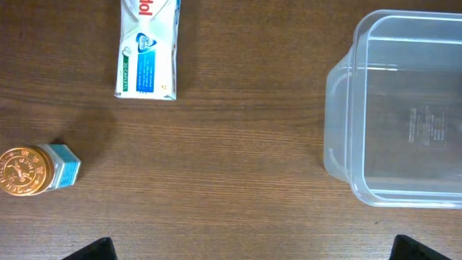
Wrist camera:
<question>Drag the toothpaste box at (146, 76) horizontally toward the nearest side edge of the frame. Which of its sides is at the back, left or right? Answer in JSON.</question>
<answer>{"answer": "right"}</answer>
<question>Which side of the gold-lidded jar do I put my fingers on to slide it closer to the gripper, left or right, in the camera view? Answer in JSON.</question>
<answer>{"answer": "left"}</answer>
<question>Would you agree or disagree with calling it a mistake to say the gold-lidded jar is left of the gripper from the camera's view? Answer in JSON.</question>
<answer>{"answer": "disagree"}</answer>
